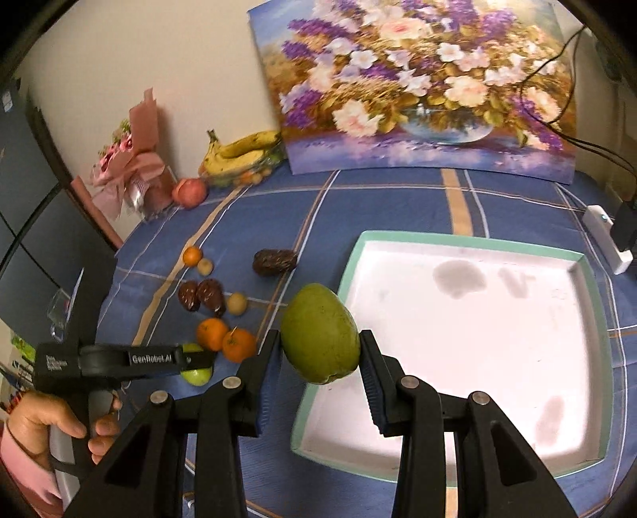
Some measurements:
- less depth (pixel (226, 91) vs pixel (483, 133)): Pixel (483, 133)
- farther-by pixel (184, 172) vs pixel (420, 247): 40.7 centimeters
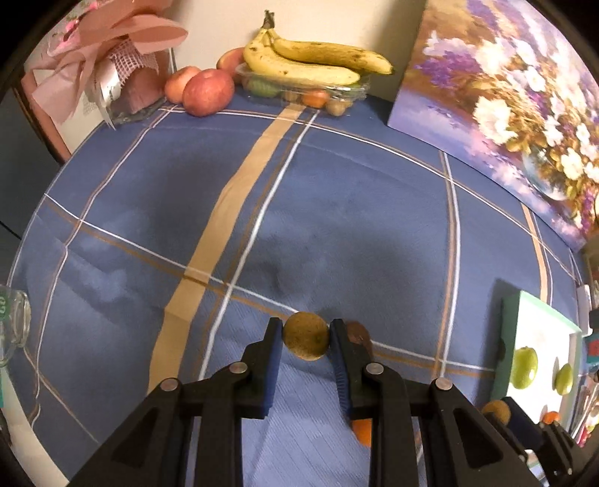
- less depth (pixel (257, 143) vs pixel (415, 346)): Pixel (415, 346)
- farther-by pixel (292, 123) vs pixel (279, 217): 5.5 centimeters
